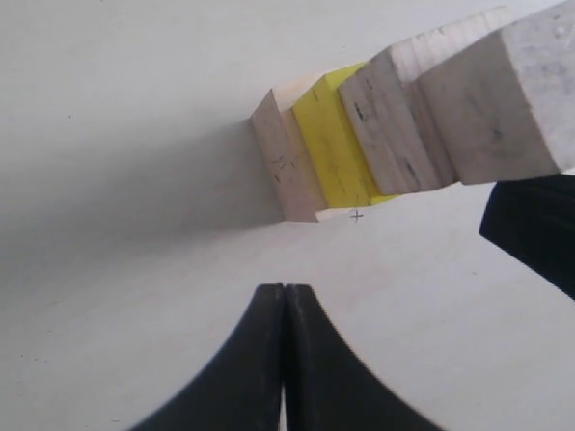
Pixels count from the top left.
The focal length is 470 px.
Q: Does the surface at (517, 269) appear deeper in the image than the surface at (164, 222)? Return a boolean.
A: True
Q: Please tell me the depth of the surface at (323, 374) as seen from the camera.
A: Approx. 79 mm
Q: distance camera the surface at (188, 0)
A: Approx. 316 mm
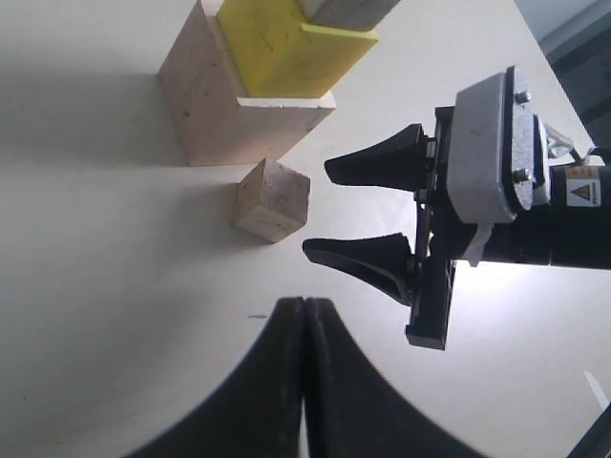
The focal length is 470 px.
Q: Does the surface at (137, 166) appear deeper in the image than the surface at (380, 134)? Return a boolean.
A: False
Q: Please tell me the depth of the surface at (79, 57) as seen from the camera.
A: Approx. 317 mm
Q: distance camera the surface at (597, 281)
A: Approx. 612 mm
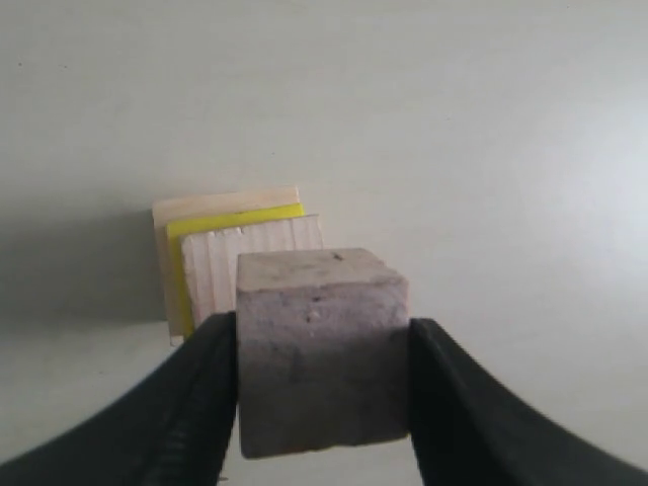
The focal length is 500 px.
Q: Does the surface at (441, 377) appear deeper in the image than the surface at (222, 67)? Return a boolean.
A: False
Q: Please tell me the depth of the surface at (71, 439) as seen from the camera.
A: Approx. 67 mm
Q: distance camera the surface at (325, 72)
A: Approx. 370 mm
